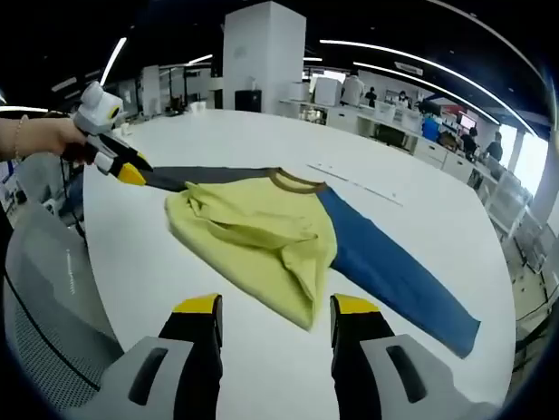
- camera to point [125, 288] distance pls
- roughly 19.4 cm
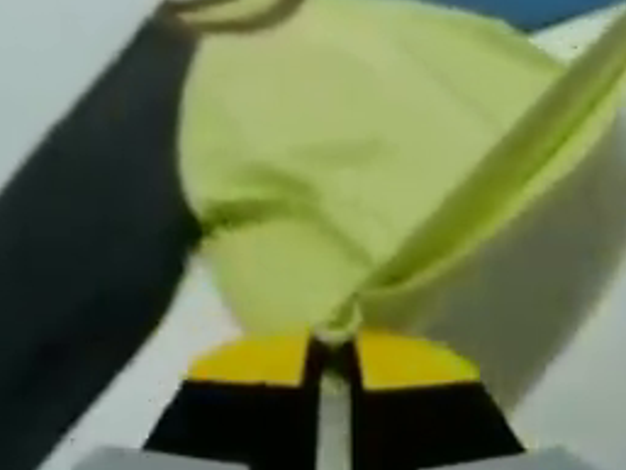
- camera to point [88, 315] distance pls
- roughly 24.3 cm
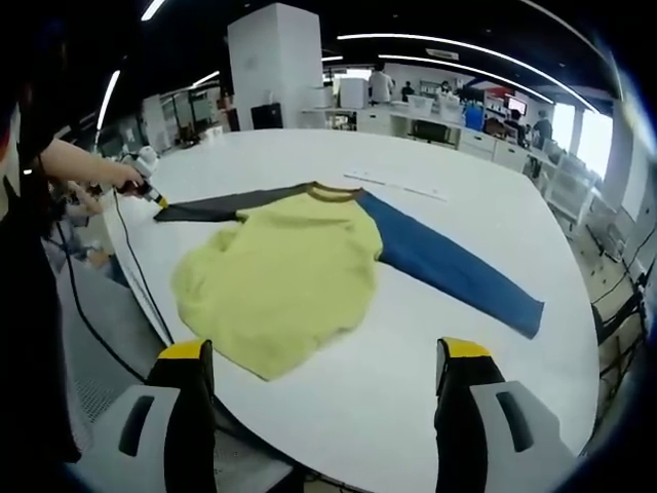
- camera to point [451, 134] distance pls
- roughly 241.6 cm
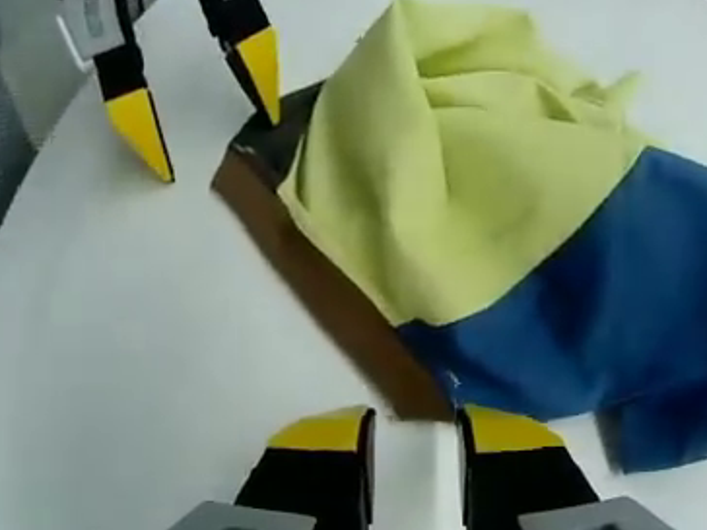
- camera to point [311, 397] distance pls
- roughly 14.3 cm
